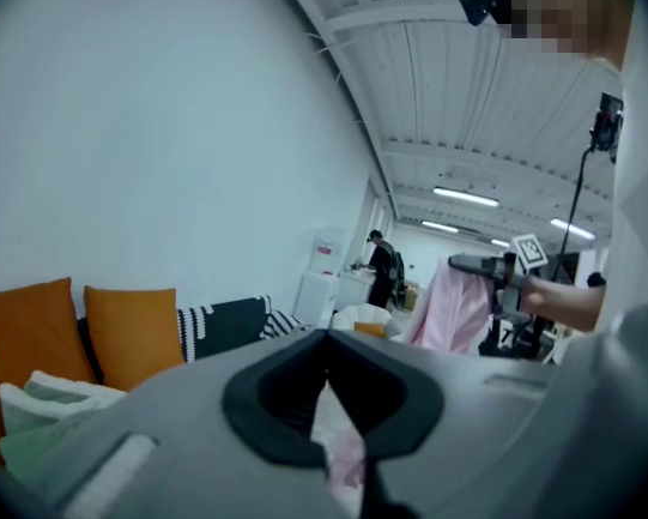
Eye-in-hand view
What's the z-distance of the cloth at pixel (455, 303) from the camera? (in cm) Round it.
29 centimetres
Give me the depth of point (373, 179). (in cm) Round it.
321 centimetres
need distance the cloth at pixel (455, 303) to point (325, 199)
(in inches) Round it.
66 inches
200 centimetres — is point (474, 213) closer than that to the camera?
No
